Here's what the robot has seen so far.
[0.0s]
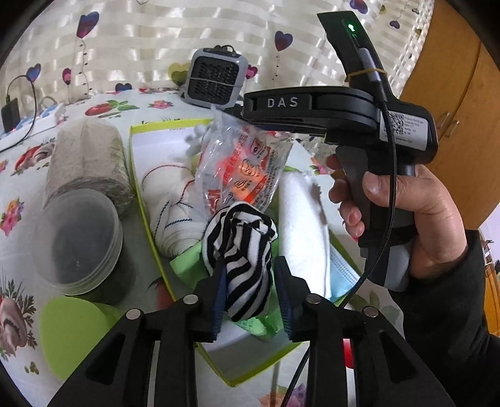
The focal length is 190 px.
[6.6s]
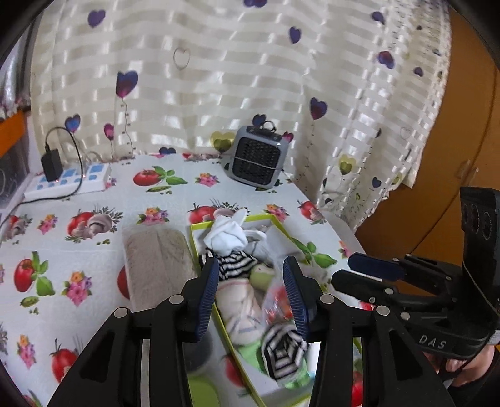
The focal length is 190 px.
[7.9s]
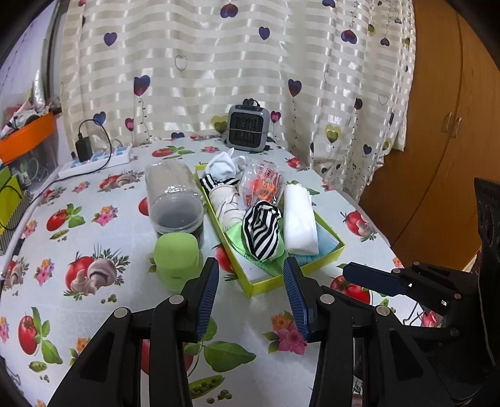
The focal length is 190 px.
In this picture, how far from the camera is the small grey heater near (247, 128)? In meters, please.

Its depth is about 0.497 meters.

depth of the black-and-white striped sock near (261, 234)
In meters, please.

0.225 meters.

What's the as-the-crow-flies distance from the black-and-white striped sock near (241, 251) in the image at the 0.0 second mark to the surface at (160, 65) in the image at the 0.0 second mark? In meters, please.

The distance is about 0.489 meters.

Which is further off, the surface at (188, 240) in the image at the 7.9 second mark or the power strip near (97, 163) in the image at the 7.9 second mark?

The power strip near (97, 163) in the image at the 7.9 second mark, by depth.

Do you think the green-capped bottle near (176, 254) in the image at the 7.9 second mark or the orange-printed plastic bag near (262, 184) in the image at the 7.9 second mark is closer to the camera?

I'd say the green-capped bottle.

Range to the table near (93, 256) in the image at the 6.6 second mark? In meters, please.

Somewhere near 0.217 meters.

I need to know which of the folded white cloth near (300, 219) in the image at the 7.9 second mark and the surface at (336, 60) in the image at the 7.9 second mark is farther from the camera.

The surface at (336, 60) in the image at the 7.9 second mark is farther.

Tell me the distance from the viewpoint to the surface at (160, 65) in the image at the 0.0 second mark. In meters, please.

It's 0.332 meters away.

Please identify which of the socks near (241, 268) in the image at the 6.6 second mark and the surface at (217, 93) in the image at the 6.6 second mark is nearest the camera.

The socks near (241, 268) in the image at the 6.6 second mark is closer to the camera.

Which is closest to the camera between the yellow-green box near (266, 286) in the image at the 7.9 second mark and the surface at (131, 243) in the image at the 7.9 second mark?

The nearer one is the yellow-green box near (266, 286) in the image at the 7.9 second mark.

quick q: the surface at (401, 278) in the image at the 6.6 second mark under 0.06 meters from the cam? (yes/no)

no

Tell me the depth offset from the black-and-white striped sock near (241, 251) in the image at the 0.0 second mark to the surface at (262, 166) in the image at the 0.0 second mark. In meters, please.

It's 0.040 meters farther away.

